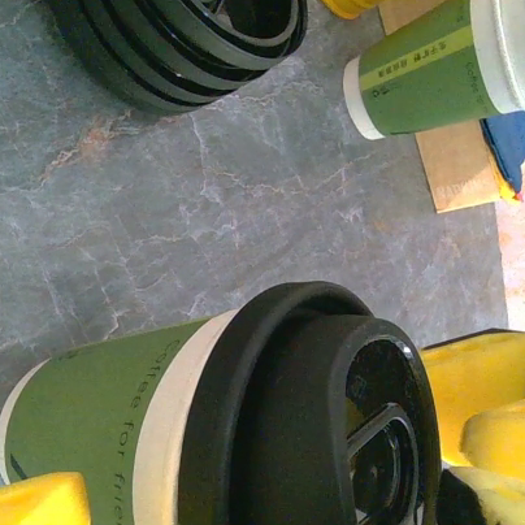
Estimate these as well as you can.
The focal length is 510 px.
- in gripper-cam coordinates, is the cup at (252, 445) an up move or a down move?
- It has to go up to point at the cup at (252, 445).
